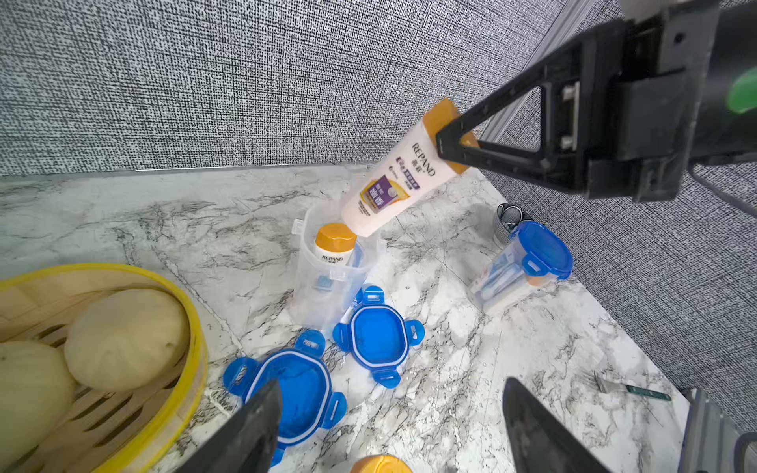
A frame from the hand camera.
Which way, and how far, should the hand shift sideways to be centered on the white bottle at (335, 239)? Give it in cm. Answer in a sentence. Centering the tool tip on the white bottle at (335, 239) calls for a sideways translation of 4.6 centimetres to the left.
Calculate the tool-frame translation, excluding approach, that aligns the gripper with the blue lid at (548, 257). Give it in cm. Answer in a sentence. In the end effector's frame, pointing the fingers straight at the blue lid at (548, 257) calls for a shift of 21.4 centimetres to the right and 8.8 centimetres down.
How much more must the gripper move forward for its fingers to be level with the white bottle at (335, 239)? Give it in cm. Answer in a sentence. Depth-wise, along the approach, the white bottle at (335, 239) lies in front of the fingers by 14.8 centimetres.
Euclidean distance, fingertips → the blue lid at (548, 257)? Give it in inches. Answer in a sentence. Measured at the fingertips, my distance to the blue lid at (548, 257) is 13.2 inches.
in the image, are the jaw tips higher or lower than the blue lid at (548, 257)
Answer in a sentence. The jaw tips are lower in the image.
